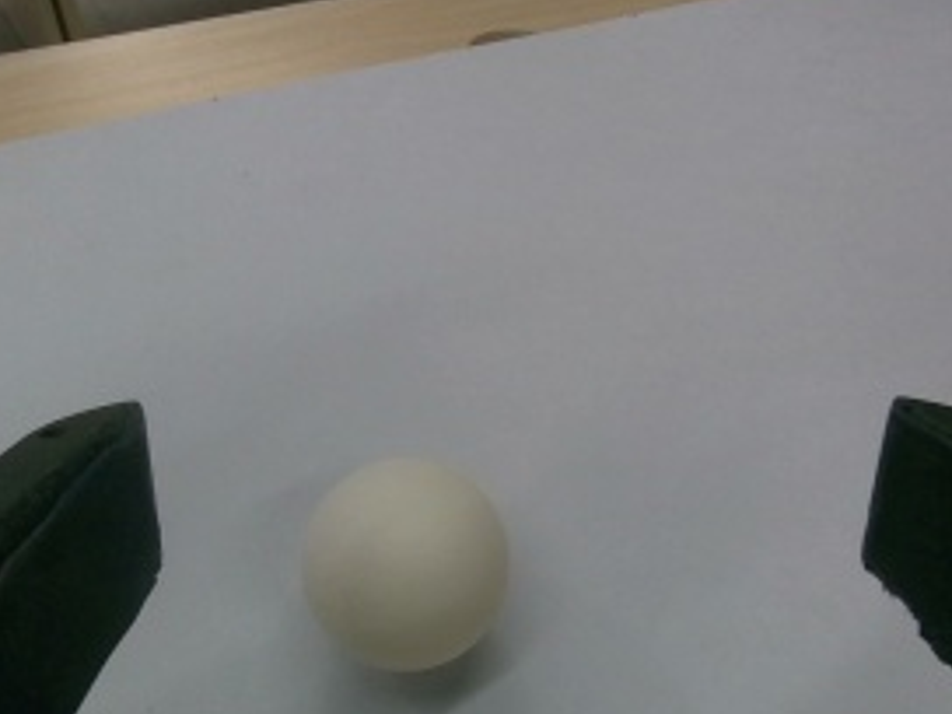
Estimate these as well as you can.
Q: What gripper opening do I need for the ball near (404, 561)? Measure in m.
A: 0.037
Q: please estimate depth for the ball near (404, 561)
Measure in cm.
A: 13.3
